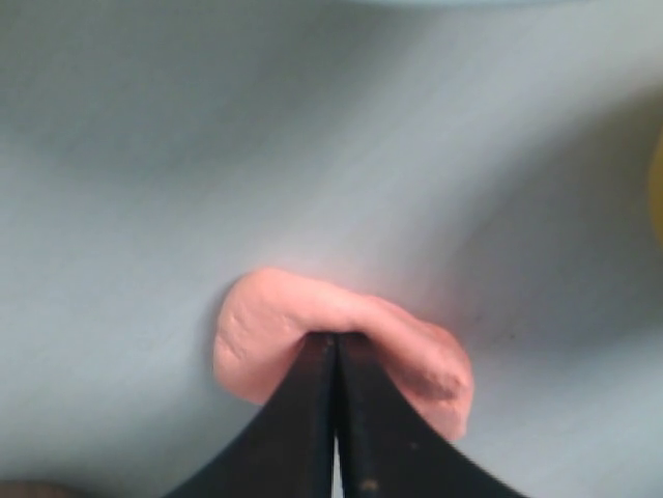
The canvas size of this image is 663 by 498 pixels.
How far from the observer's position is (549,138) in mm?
92

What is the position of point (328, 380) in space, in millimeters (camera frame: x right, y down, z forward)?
(0, 28, 95)

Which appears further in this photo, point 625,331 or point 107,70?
point 625,331

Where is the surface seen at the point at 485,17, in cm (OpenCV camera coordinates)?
(2.5, -3.4, 8.3)

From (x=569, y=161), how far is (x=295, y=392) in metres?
0.06

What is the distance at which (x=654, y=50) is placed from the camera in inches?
3.36

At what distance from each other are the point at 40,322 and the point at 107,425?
1.28 inches

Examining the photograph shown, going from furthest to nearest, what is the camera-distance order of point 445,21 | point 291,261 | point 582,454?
1. point 582,454
2. point 291,261
3. point 445,21

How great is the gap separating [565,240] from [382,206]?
0.121 ft

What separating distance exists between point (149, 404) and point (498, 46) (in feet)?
0.35

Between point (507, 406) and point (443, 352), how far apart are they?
1.02 inches

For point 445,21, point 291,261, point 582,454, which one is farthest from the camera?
point 582,454

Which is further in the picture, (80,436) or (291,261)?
(80,436)

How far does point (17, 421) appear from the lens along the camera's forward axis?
4.96 inches

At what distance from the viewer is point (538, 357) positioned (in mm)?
114

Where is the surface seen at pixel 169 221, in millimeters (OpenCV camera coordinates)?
(-31, -2, 100)

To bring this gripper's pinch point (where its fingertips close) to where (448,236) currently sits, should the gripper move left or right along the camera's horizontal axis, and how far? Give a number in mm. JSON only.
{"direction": "right", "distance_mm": 22}

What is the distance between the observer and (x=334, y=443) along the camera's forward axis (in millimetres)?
102

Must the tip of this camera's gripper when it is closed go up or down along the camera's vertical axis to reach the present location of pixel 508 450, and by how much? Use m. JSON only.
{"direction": "down", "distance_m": 0.020}

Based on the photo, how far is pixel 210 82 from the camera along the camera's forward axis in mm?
89

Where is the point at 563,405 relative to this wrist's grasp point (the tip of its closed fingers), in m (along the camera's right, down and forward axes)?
(0.053, 0.007, 0.000)

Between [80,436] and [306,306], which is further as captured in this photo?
[80,436]

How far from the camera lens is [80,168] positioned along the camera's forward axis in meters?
0.10

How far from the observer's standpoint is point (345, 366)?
3.86 inches

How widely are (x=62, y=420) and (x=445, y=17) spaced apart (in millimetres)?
124

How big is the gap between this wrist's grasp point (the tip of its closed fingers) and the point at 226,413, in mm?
29

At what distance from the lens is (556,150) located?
0.306 ft
